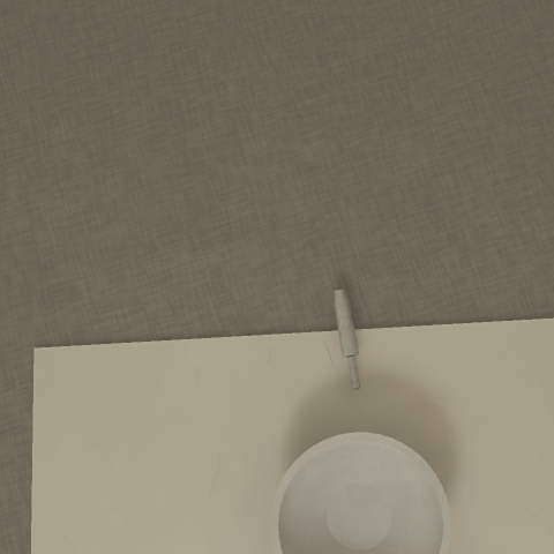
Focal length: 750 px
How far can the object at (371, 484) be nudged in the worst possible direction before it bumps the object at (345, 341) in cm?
about 3.0 centimetres
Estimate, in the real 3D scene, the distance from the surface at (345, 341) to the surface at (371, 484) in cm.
about 7.5 centimetres
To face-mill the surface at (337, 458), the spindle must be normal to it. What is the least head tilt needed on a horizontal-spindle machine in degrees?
about 41 degrees
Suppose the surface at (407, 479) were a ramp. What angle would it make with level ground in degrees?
about 48 degrees
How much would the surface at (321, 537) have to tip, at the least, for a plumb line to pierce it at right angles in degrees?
about 39 degrees
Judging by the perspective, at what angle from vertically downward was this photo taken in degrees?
about 11 degrees
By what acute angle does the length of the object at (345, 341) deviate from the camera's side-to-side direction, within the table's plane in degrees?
about 81 degrees
